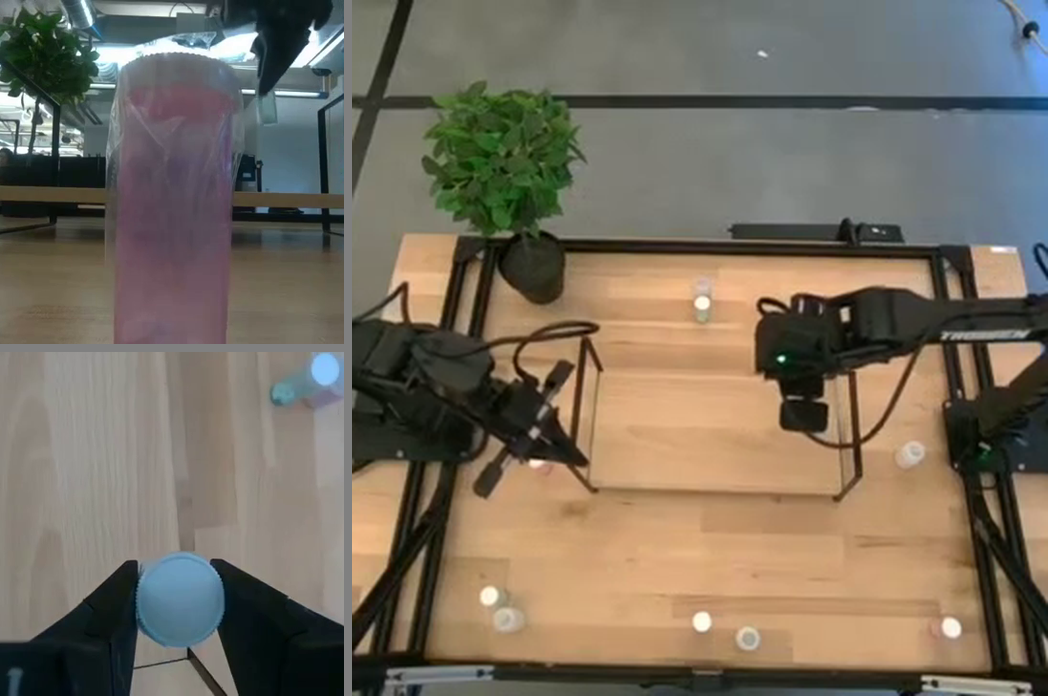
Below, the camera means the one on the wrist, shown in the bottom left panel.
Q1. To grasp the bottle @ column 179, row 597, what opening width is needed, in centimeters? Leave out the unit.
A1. 2.4

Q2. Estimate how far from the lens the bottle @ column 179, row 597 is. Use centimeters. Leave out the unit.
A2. 8.3

